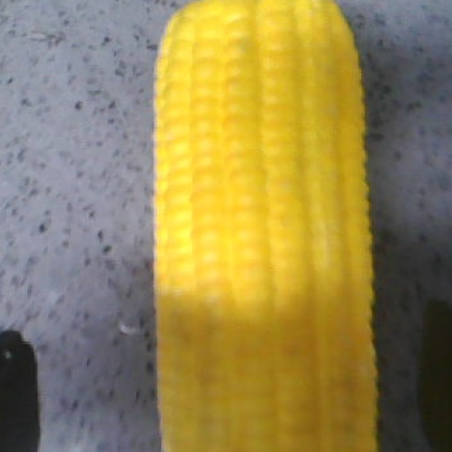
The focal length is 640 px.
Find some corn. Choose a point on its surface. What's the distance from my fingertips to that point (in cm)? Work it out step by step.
Where the fingertips would meet: pixel (236, 373), depth: about 11.7 cm
Corn: pixel (265, 253), depth: about 13.1 cm
Ahead = object depth - fingertip depth = 13.1 - 11.7 = 1.4 cm
Right of the fingertips: about 0.6 cm
Down from the fingertips: about -2.0 cm
Distance = sqrt(ahead^2 + right^2 + down^2) = sqrt(1.4^2 + 0.6^2 + (-2.0)^2) = 2.5 cm
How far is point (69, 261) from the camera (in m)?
0.174
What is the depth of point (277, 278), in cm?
12.9
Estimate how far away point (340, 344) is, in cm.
12.8
